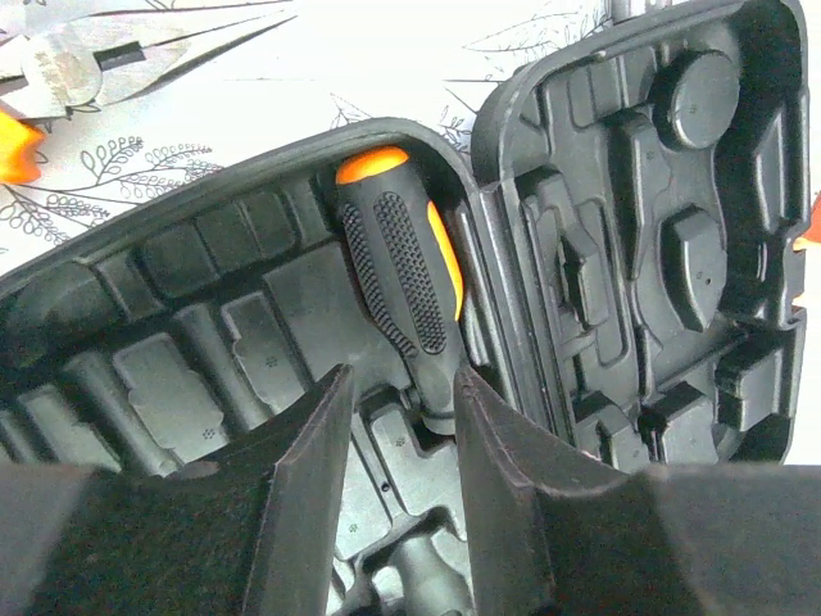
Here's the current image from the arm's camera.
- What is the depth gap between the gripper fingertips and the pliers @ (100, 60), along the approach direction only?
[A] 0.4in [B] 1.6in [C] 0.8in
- B
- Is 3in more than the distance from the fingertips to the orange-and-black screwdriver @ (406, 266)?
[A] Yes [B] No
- A
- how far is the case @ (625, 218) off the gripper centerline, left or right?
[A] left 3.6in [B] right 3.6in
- B
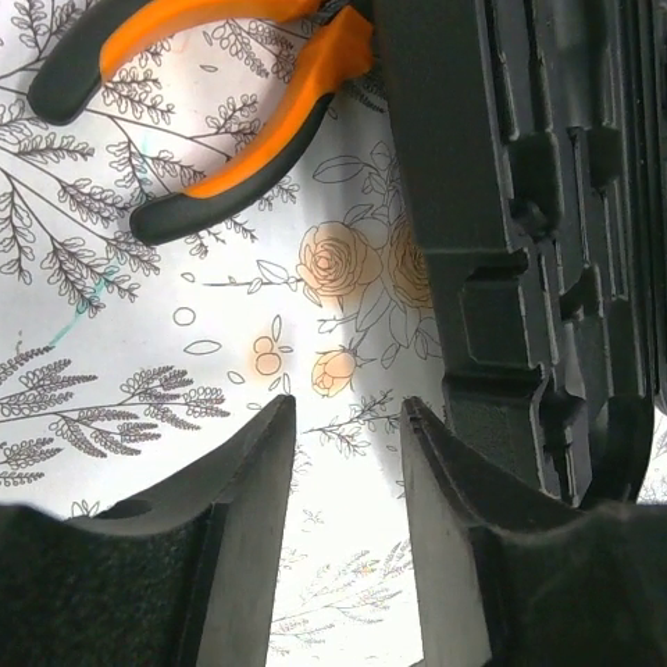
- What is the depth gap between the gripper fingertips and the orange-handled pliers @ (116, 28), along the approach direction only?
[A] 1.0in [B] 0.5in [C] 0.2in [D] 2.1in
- D
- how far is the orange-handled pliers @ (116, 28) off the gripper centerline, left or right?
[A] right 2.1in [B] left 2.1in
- B
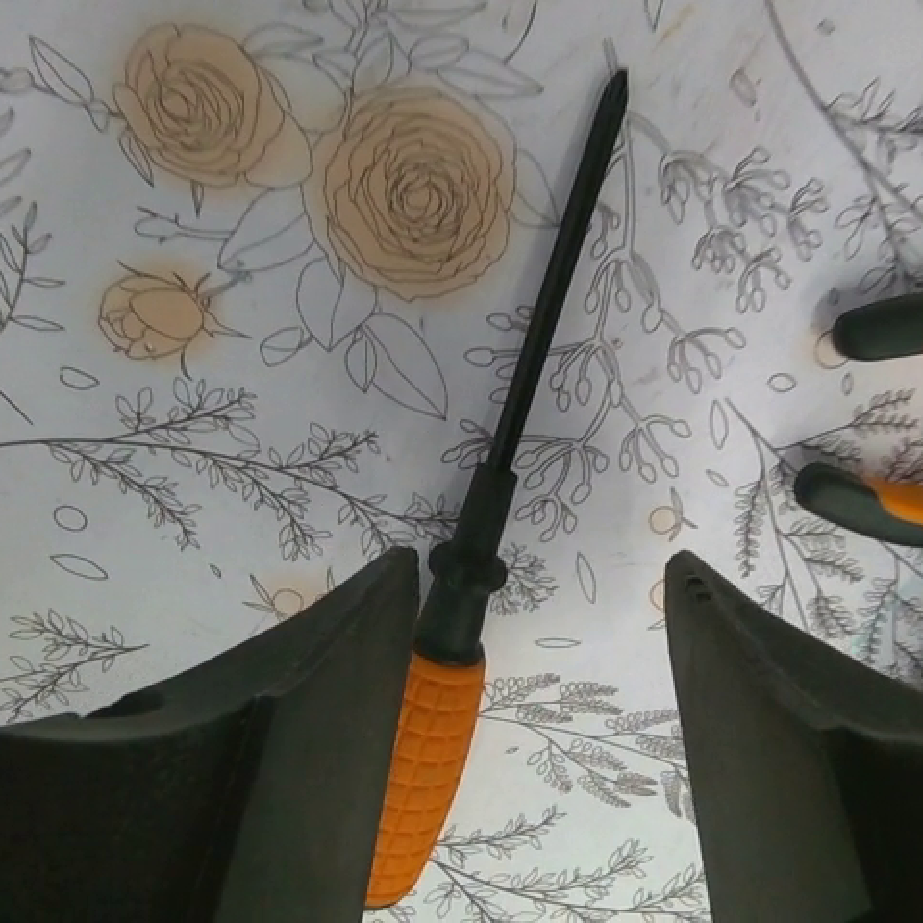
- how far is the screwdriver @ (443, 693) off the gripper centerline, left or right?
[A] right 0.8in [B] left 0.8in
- B
